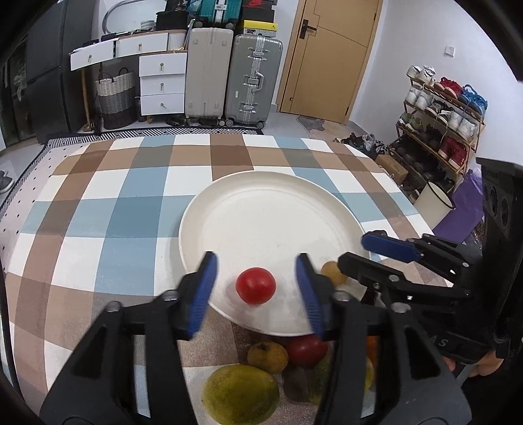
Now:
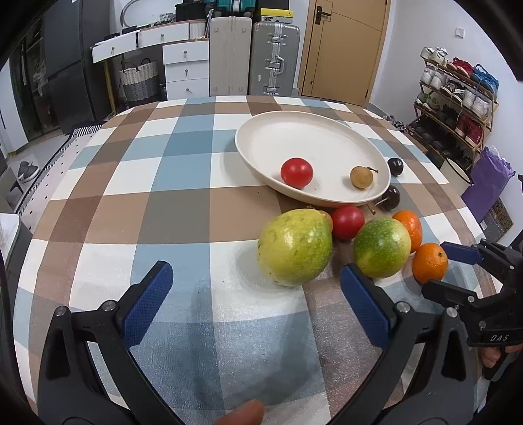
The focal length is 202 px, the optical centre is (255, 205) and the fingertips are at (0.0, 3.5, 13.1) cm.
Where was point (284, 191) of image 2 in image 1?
[237, 319]
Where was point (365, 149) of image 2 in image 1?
[342, 219]
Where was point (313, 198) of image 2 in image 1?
[269, 334]
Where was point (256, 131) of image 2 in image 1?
[211, 206]
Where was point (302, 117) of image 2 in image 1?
[270, 177]
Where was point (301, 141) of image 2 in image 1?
[267, 218]
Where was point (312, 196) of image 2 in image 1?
[267, 331]
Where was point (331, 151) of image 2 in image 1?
[303, 230]
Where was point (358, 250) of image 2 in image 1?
[311, 390]
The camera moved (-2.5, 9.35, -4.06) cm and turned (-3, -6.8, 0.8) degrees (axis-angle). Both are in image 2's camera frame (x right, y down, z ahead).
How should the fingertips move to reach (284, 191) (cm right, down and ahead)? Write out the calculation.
In image 1: (237, 319)
Lens distortion: too large to triangulate
Depth by eye ≈ 18.2 cm
Right of the camera = (x - centre x) × depth / focal length = (284 - 255) × 18.2 / 202 = 2.6 cm
Down from the camera = (y - centre y) × depth / focal length = (191 - 205) × 18.2 / 202 = -1.3 cm
From the fingertips = (right, down, depth) - fingertips = (2.6, -1.3, 18.2) - (0.0, 3.5, 13.1) = (2.6, -4.8, 5.1) cm
Would the fingertips close on that exact spot? no
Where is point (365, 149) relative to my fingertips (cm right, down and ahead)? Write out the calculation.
In image 1: (342, 219)
Lens distortion: too large to triangulate
Depth by eye ≈ 25.6 cm
Right of the camera ≈ 16.2 cm
Down from the camera ≈ -8.1 cm
From the fingertips = (right, down, depth) - fingertips = (16.2, -8.1, 25.6) - (0.0, 3.5, 13.1) = (16.2, -11.6, 12.5) cm
Would the fingertips close on that exact spot? no
